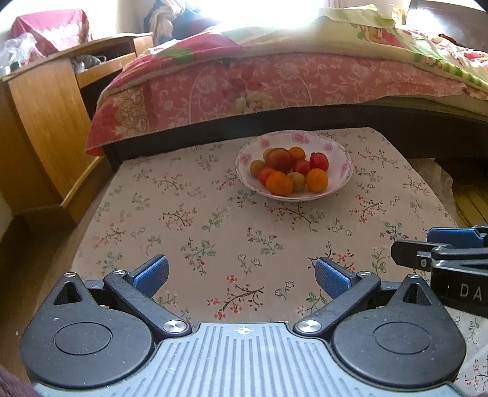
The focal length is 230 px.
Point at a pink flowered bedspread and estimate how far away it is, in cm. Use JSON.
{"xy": [210, 90], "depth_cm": 40.8}
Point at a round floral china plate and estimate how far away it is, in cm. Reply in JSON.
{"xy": [341, 167], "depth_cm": 33.2}
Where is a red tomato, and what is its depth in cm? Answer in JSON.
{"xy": [319, 160], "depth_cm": 33.6}
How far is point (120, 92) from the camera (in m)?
0.41
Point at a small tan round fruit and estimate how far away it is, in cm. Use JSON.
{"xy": [297, 178], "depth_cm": 31.0}
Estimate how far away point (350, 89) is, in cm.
39.9
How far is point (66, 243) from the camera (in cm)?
65.9
